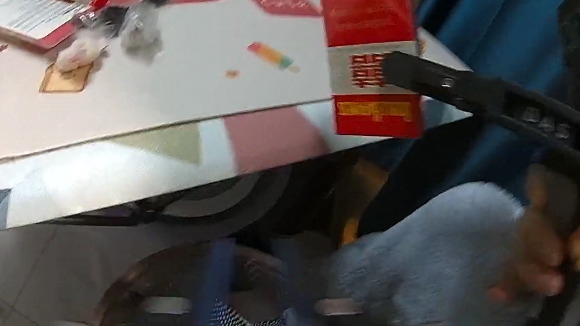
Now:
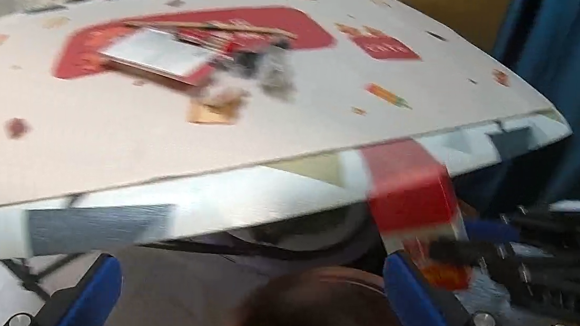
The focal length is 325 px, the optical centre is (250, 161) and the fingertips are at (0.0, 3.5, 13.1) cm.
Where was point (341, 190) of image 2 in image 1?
[196, 169]
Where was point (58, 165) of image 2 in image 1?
out of view
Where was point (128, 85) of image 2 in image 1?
out of view
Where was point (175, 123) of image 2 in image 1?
[26, 94]
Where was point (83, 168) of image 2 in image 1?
out of view
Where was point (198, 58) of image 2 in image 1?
[62, 17]
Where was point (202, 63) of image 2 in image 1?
[63, 22]
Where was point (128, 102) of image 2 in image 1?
out of view
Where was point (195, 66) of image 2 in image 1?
[55, 26]
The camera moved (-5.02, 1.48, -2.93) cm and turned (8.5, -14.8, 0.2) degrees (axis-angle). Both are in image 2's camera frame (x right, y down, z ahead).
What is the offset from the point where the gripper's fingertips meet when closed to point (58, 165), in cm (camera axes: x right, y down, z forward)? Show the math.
Same point in image 1: out of view, so can't triangulate
Depth ≈ 23.3 cm
Right of the camera ≈ -15.7 cm
Down from the camera ≈ 0.4 cm
From the fingertips = (right, down, depth) - fingertips = (-15.7, 0.4, 23.3) - (0.0, 3.5, 13.1) = (-15.7, -3.1, 10.2) cm
Would the fingertips close on that exact spot? no
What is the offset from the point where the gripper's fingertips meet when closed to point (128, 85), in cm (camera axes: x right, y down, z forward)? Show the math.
Same point in image 1: out of view, so can't triangulate
Depth ≈ 31.8 cm
Right of the camera ≈ -12.8 cm
Down from the camera ≈ -8.0 cm
From the fingertips = (right, down, depth) - fingertips = (-12.8, -8.0, 31.8) - (0.0, 3.5, 13.1) = (-12.8, -11.5, 18.7) cm
Would the fingertips close on that exact spot? no
